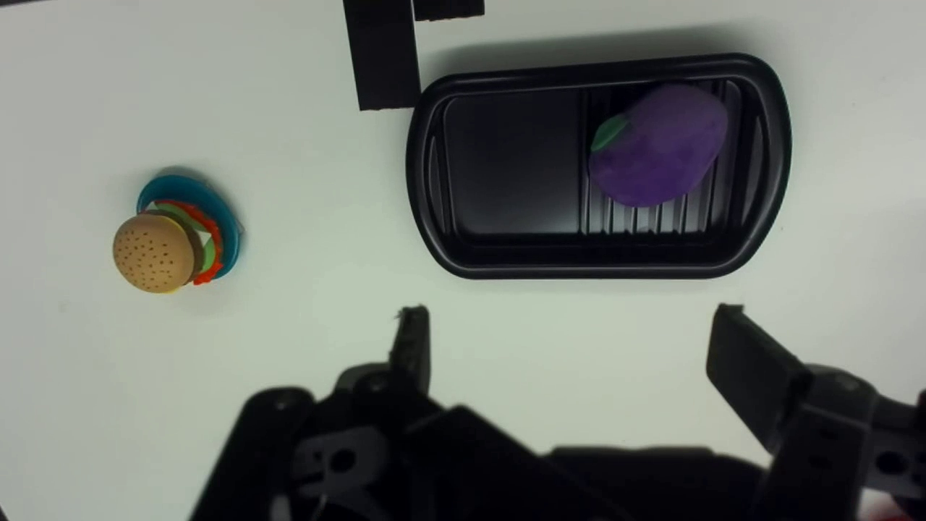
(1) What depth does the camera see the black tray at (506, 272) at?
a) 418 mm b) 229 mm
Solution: a)
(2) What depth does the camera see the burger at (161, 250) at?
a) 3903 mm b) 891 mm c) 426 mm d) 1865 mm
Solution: c)
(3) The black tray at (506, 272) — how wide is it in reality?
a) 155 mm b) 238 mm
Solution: a)
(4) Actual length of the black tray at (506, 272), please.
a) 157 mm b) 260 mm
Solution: b)
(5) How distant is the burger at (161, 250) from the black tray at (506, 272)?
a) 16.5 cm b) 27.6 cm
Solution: b)
